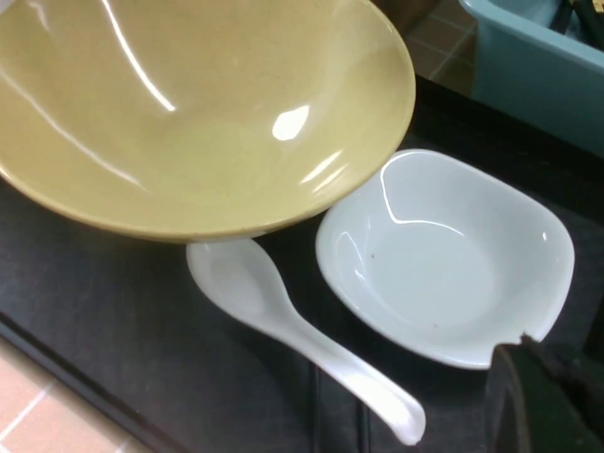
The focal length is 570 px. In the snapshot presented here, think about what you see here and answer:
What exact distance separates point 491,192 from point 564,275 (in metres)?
0.064

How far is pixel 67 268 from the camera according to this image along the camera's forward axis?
31.7cm

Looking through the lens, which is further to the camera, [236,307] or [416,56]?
[416,56]

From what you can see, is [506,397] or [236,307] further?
[236,307]

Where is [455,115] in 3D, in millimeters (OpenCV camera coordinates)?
(109, -79, 404)

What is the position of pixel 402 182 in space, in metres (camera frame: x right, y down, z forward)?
(0.059, -0.026, 0.333)

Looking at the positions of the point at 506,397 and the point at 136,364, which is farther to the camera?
the point at 136,364

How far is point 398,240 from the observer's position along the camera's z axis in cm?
32.8

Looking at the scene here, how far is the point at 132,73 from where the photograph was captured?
0.996 feet

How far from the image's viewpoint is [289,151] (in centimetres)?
29.6

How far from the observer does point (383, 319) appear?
0.276m

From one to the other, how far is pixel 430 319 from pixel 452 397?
41mm

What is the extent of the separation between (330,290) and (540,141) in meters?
0.190

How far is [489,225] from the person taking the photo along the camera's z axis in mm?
329

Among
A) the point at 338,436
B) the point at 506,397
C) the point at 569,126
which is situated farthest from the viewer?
the point at 569,126

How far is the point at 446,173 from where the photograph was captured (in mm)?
335

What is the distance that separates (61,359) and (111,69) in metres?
0.148

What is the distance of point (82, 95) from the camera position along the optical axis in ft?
0.934

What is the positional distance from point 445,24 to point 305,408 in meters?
0.362

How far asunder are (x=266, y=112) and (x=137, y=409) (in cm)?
16.3

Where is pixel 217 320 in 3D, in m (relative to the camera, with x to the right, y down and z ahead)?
(-0.045, 0.050, 0.302)

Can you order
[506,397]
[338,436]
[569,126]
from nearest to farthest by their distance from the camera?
[506,397] < [338,436] < [569,126]

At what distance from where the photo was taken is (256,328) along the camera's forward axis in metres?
0.279
